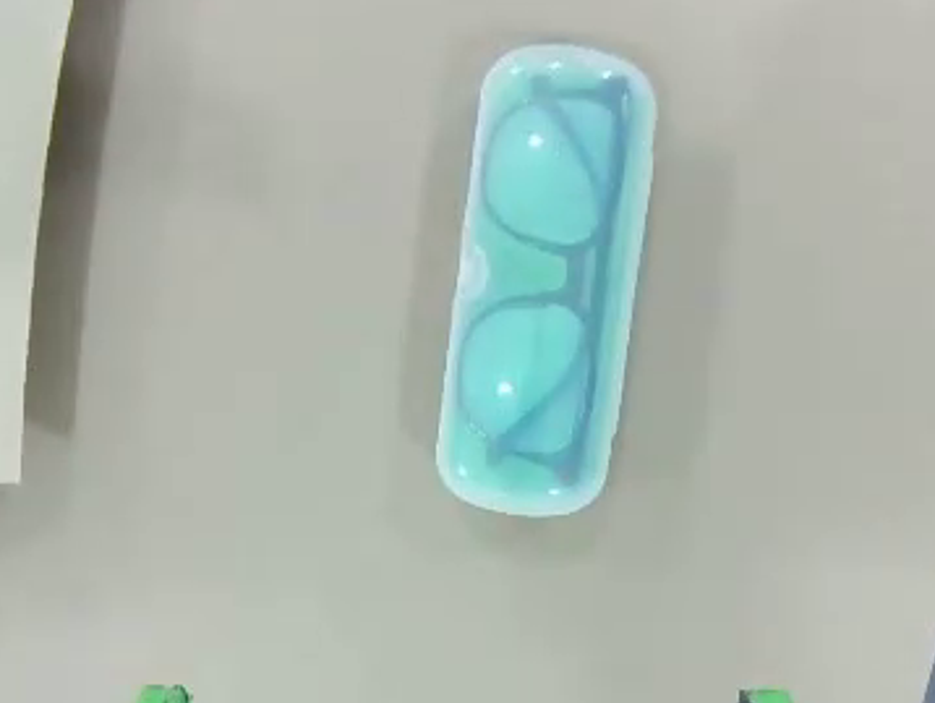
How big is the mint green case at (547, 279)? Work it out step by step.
Physical size ≈ 16.8 cm
Edges: (517, 514), (577, 48)
Size in pixels = sqrt((577 - 517)^2 + (514 - 48)^2) = 470 px
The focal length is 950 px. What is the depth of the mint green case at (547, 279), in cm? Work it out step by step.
Distance from the camera = focal length * physical size / size in pixels = 950 * 16.8 / 470 = 34.0 cm
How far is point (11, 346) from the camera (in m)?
0.301
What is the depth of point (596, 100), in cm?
30.8
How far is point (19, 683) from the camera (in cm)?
36.3
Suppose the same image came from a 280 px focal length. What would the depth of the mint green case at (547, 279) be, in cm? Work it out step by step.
Distance from the camera = focal length * physical size / size in pixels = 280 * 16.8 / 470 = 10.0 cm
